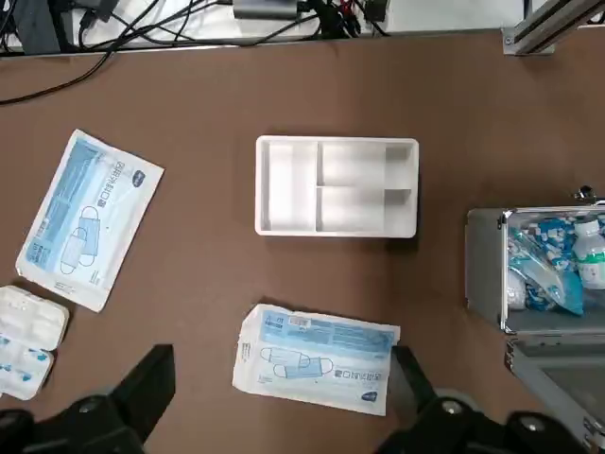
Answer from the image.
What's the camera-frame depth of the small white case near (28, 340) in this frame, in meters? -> About 0.569 meters from the camera.
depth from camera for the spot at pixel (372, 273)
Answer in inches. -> Estimated at 22.6 inches.
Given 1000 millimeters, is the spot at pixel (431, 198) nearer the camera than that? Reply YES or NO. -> YES
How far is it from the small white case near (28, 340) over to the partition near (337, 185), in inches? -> Straight line: 21.2 inches.
